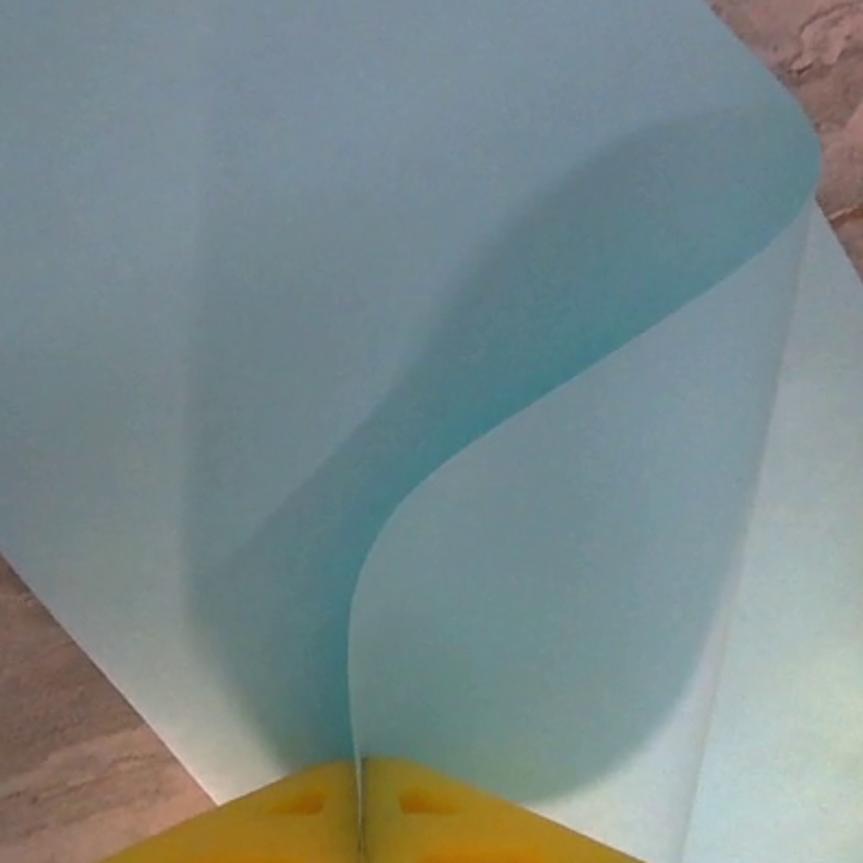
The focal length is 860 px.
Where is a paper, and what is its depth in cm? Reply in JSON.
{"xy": [329, 314], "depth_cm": 9.1}
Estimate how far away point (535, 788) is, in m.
0.101
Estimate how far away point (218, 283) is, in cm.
8.8
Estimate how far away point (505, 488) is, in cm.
9.7
